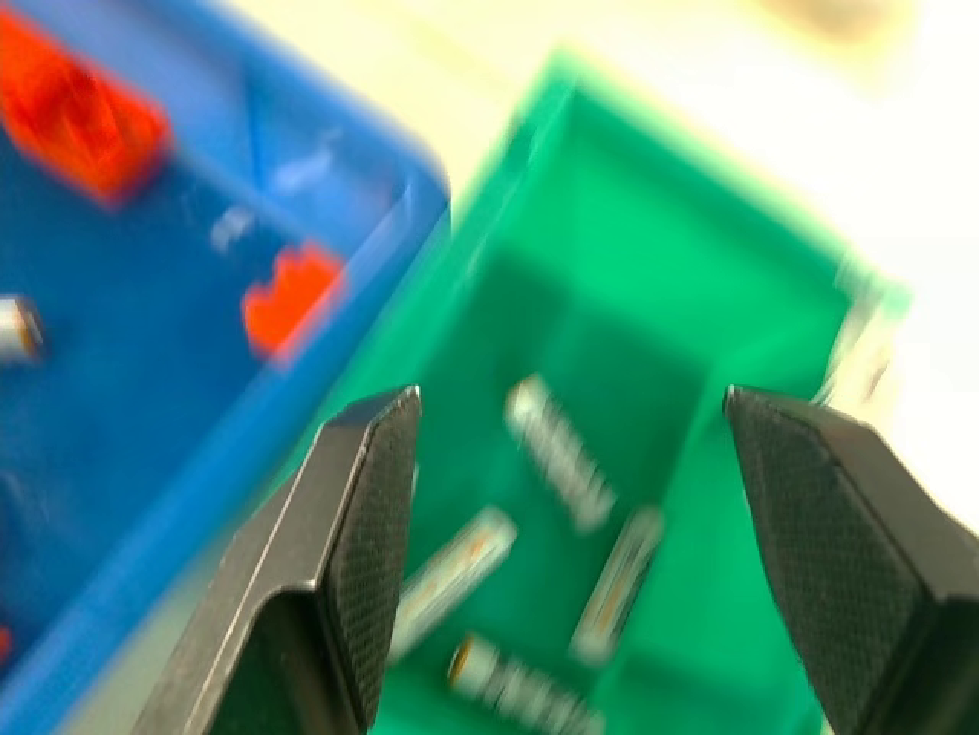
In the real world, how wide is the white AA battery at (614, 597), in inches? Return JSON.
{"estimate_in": 0.5}
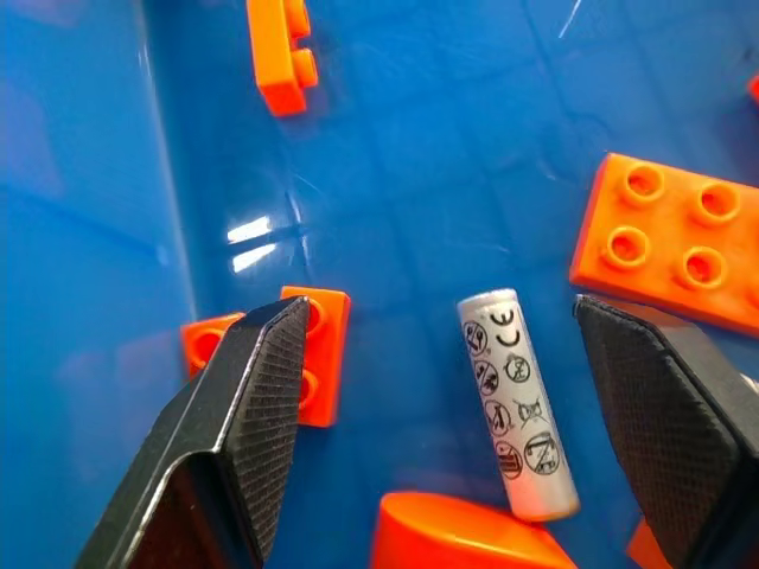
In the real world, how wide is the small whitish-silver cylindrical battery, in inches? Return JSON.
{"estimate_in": 0.5}
